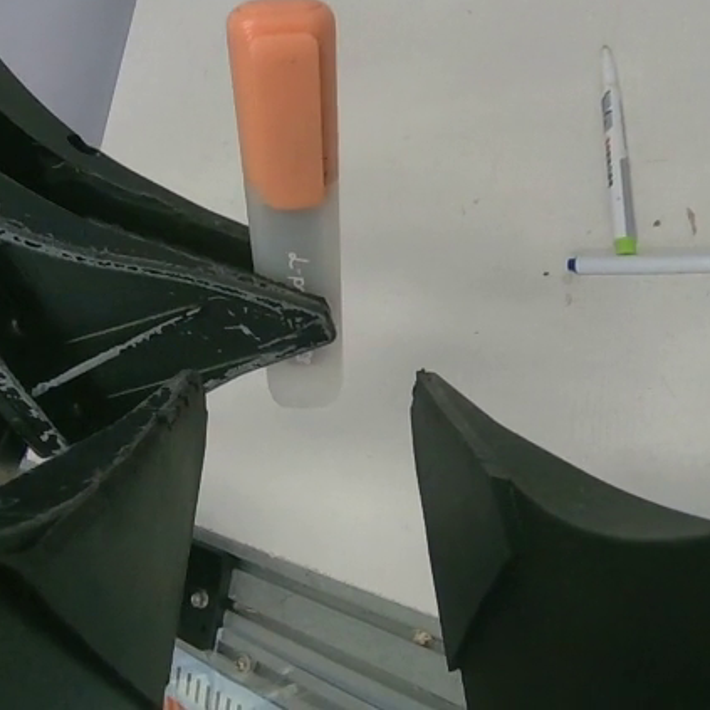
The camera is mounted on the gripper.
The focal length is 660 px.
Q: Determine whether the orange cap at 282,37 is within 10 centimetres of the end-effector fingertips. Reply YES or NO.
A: YES
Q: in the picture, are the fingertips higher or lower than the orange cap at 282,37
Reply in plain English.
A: In the picture, the fingertips appear lower than the orange cap at 282,37.
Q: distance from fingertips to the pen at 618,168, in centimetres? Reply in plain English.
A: roughly 28.2 centimetres
